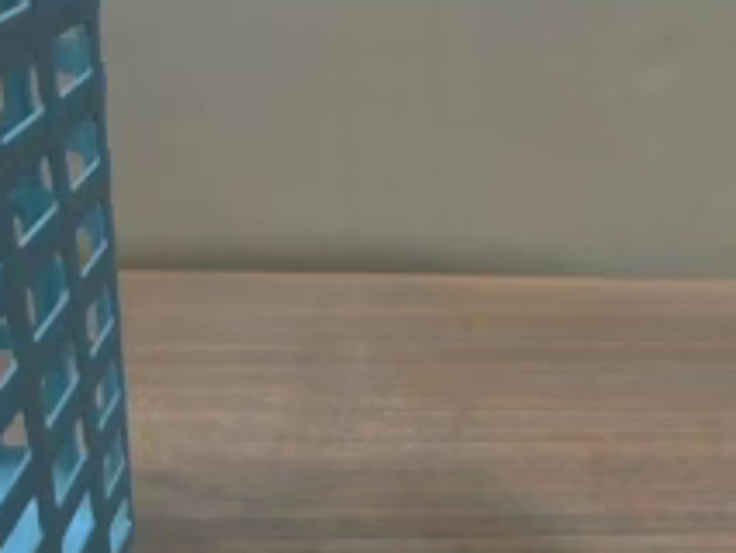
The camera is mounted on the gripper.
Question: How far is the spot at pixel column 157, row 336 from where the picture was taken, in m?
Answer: Depth: 0.585 m.

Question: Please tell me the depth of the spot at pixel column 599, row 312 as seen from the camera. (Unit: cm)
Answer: The spot at pixel column 599, row 312 sits about 57.9 cm away.

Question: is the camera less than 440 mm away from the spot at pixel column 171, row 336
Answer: no

